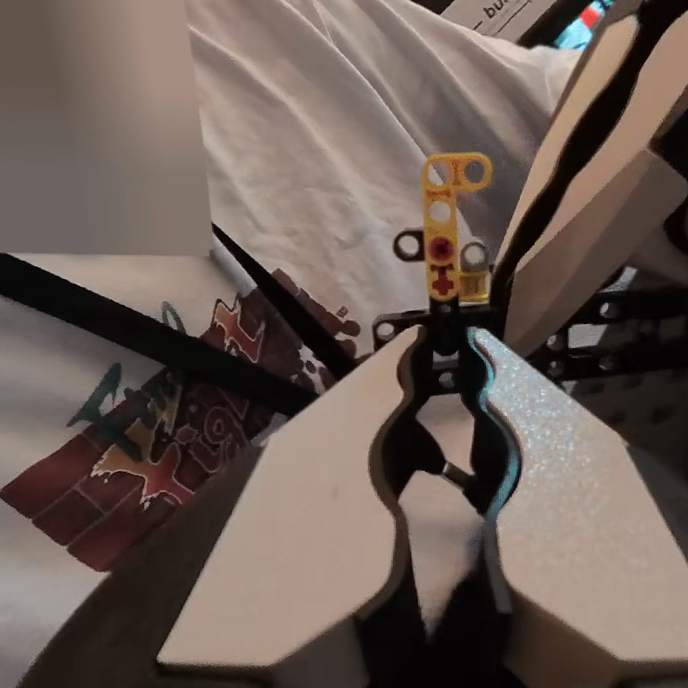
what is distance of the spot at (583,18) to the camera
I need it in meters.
1.035 m.
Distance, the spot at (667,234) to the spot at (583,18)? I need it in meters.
1.115 m.
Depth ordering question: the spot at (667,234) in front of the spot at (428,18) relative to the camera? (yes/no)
Yes.
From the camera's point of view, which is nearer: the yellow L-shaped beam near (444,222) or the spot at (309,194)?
The yellow L-shaped beam near (444,222).
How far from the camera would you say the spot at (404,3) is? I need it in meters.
0.366 m.
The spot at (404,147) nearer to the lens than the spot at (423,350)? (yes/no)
No.
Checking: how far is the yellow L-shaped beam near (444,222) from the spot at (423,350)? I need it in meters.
0.031 m.
